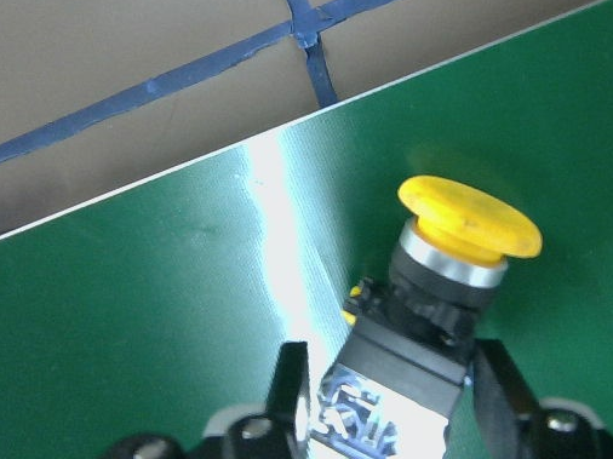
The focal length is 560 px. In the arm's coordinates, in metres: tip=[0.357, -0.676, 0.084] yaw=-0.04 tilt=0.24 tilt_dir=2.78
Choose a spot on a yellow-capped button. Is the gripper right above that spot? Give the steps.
Yellow-capped button: at (464, 222)
Going straight down, the gripper lands at: (390, 375)
Gap right in the picture ~ 0.022 m
Gap up in the picture ~ 0.045 m
Picture right, in the arm's axes = (cos(yaw), sin(yaw)) = (cos(-0.04), sin(-0.04)) = (0.999, -0.040)
Picture up, in the arm's axes = (-sin(yaw), cos(yaw)) = (0.040, 0.999)
Move = gap right * picture right + gap up * picture up = 0.022 * (0.999, -0.040) + 0.045 * (0.040, 0.999) = (0.024, 0.044) m
New position = tip + move = (0.357, -0.676) + (0.024, 0.044) = (0.381, -0.632) m
Length of the move = sqrt(0.024**2 + 0.044**2) = 0.050 m
Lined up (within 0.02 m)? 0.050 >= 0.02, so no
